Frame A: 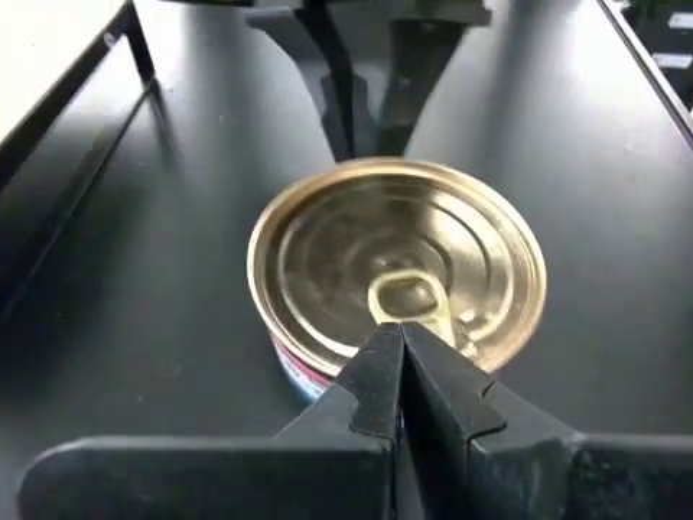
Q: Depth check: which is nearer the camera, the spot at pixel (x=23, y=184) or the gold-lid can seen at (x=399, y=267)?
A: The gold-lid can seen at (x=399, y=267).
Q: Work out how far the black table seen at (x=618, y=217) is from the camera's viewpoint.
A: 213 millimetres.
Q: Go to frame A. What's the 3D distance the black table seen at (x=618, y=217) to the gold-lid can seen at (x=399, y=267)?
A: 137 millimetres.
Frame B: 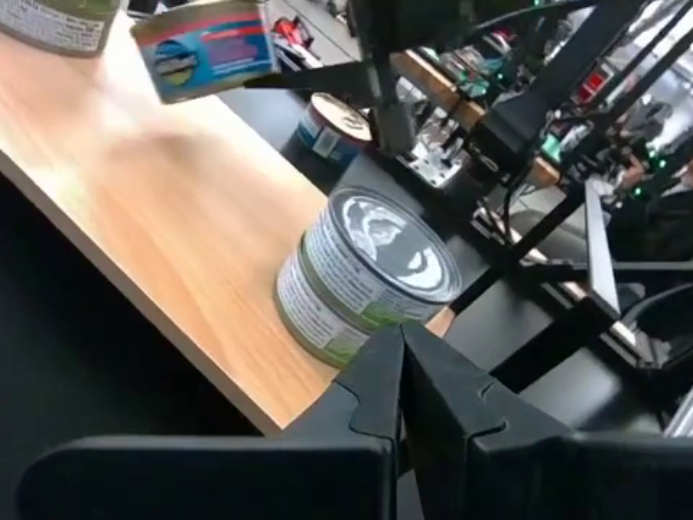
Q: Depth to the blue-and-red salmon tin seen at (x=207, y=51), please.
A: 275 millimetres.
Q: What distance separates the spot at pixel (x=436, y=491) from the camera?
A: 73 millimetres.
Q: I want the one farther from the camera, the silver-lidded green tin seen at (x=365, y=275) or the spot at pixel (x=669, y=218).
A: The spot at pixel (x=669, y=218).
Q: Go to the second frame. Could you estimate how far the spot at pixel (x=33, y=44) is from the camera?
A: 298 millimetres.
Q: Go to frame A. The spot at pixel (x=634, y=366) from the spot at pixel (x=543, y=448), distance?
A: 156 millimetres.
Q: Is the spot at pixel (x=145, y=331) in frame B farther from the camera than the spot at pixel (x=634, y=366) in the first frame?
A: Yes.
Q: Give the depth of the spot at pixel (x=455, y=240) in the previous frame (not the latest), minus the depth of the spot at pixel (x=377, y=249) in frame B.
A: -89 millimetres.
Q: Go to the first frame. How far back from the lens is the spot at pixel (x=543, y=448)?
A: 39 millimetres.
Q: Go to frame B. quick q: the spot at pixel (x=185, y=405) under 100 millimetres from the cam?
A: No.
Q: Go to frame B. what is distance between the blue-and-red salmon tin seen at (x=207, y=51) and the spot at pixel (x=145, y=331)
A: 164 millimetres.
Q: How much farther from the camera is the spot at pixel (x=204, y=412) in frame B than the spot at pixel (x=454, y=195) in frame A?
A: 102 millimetres.
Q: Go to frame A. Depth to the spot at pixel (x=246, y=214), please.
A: 212 millimetres.
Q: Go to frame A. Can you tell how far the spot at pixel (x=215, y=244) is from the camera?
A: 201 millimetres.
